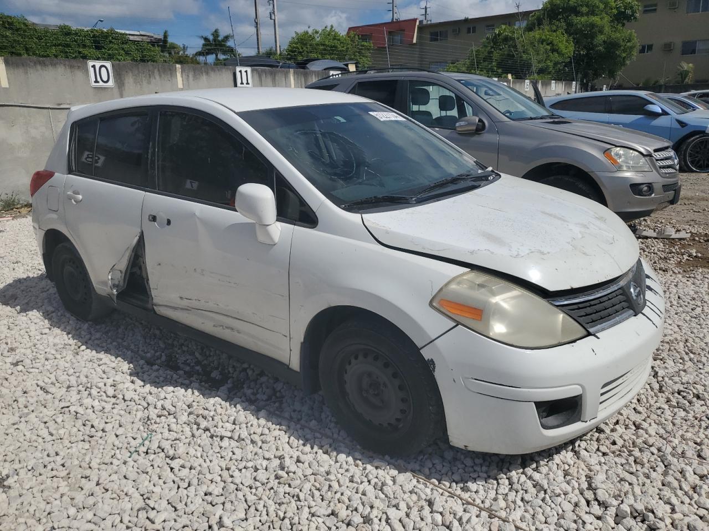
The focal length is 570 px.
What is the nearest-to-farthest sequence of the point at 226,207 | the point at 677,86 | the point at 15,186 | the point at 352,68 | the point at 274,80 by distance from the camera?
1. the point at 226,207
2. the point at 15,186
3. the point at 274,80
4. the point at 352,68
5. the point at 677,86

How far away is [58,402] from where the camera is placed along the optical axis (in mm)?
3514

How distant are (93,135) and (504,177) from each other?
114 inches

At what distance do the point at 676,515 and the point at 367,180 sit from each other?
2104mm

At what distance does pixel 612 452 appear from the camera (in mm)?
2824

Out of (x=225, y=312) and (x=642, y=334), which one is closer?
(x=642, y=334)

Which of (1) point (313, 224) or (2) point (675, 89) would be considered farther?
(2) point (675, 89)

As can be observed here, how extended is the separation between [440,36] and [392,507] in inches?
2347

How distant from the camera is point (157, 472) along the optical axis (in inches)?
112

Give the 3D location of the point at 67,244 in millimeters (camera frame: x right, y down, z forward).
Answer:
(-2180, -162, 4344)

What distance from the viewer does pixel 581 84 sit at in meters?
31.6

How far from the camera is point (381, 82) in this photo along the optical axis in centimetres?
703

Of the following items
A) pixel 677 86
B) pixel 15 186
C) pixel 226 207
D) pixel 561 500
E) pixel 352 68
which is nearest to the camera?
pixel 561 500

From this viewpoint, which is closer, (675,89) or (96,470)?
(96,470)

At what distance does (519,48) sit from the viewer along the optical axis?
27.2 meters

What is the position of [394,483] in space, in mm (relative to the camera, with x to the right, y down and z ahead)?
(187, 1015, 2664)

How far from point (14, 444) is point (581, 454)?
299 centimetres

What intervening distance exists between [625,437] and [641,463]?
0.68 feet

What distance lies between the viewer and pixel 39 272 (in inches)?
233

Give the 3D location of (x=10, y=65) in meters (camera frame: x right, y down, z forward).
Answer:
(-5.39, -3.13, 8.95)

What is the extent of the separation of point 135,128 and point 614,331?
3.10 meters

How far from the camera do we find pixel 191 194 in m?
3.37

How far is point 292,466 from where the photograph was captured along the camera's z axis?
2.82 meters
